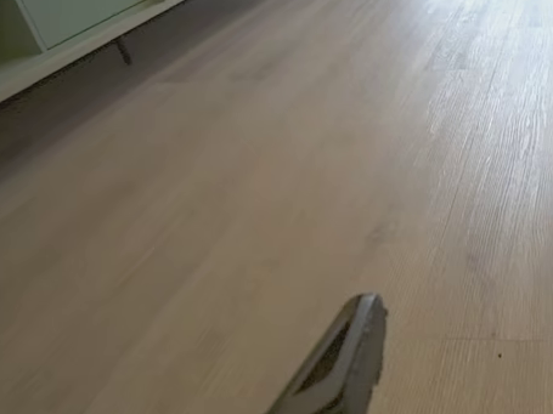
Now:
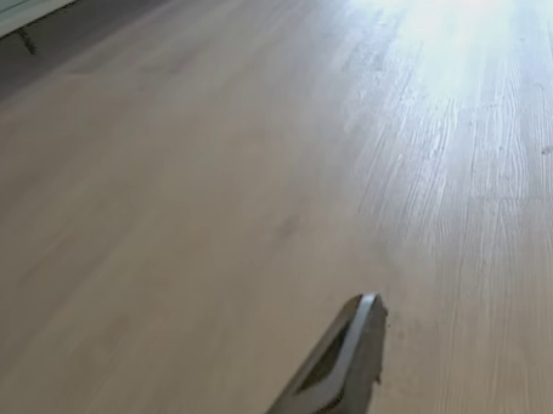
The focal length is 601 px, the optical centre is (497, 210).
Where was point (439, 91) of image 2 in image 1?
[526, 88]
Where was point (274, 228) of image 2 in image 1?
[363, 237]
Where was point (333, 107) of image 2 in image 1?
[418, 108]
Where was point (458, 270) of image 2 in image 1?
out of view
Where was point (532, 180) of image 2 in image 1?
out of view
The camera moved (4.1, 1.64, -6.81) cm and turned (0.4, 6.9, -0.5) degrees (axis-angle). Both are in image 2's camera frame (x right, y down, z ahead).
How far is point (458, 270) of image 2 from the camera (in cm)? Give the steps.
In image 1: out of view, so can't triangulate
Estimated depth ≈ 87.3 cm
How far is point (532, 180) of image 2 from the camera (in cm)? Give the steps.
In image 1: out of view, so can't triangulate
Estimated depth ≈ 106.8 cm
